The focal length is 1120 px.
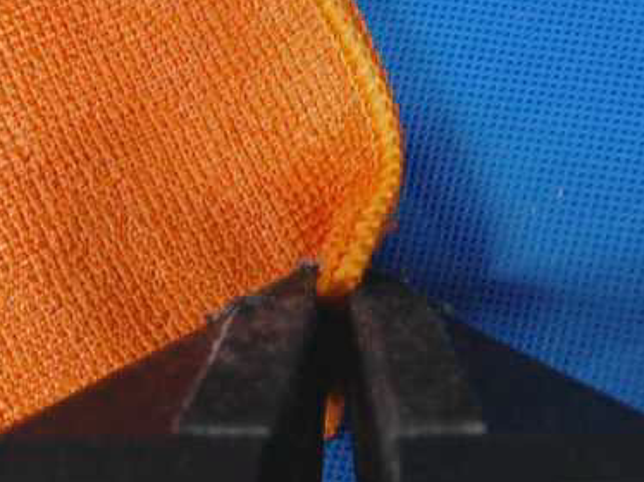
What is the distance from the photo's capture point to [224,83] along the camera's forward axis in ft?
0.580

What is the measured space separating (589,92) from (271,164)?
0.050 metres

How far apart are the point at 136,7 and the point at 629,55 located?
0.076 meters

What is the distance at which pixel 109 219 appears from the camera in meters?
0.175

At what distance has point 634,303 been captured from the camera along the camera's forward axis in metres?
0.157

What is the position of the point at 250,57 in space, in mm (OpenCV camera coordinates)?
(-11, -29, 177)

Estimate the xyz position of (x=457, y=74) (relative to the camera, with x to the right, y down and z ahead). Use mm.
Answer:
(20, -24, 163)

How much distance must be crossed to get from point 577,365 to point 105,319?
72 millimetres

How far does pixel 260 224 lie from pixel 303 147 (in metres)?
0.014

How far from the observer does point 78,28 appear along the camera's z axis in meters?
0.177

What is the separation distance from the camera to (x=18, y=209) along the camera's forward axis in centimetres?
17.5

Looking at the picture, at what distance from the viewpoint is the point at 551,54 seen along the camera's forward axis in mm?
161

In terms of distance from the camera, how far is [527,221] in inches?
6.25

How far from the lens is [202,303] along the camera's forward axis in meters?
0.174

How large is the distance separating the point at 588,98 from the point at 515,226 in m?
0.021

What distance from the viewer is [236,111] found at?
0.176 metres

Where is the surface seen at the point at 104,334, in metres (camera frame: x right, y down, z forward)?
(-0.034, 0.015, 0.174)
